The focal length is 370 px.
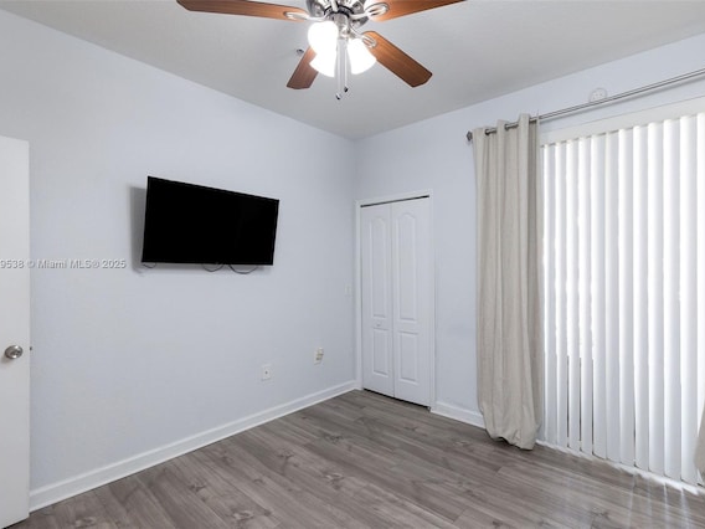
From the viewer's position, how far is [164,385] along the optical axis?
2675mm

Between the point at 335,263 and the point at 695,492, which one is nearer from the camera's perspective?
the point at 695,492

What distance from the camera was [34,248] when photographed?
2.16 meters

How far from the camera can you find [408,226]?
12.1 ft

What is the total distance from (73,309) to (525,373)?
3.04 meters

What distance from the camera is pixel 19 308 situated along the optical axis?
203 centimetres

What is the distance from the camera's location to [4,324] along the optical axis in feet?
6.50

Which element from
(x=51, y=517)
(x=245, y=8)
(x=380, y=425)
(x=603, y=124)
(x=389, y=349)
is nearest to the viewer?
(x=245, y=8)

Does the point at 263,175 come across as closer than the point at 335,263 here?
Yes

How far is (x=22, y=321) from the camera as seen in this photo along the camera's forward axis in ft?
6.69

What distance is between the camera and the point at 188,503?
2.18 m

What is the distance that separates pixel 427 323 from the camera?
353 centimetres

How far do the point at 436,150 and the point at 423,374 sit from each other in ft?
6.99

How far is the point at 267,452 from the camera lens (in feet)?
9.00

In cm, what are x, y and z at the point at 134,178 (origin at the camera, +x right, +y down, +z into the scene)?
(-147, -58, 255)

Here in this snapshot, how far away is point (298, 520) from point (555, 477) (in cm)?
163

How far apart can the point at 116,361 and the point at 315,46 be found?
2257mm

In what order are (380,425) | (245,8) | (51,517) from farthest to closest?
1. (380,425)
2. (51,517)
3. (245,8)

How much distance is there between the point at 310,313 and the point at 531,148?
243 centimetres

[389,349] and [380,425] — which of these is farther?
[389,349]

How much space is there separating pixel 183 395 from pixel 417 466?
1.77m

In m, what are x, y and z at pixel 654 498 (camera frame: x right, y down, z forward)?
(1.76, 1.36, 2.09)

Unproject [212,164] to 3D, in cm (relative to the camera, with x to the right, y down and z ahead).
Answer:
(-109, -78, 294)
